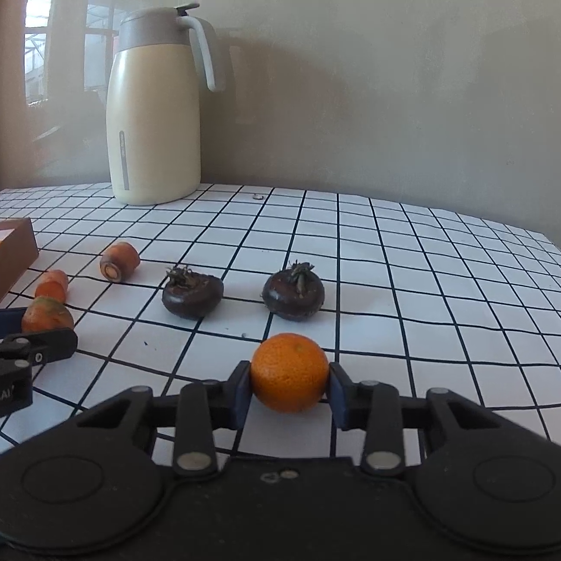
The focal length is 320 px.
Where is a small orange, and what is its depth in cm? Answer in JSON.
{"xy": [289, 367], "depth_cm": 12.5}
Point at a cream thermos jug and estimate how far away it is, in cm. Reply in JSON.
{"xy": [152, 104], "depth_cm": 31.4}
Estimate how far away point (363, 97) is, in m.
0.39
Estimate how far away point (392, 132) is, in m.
0.41
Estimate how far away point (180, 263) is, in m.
0.28
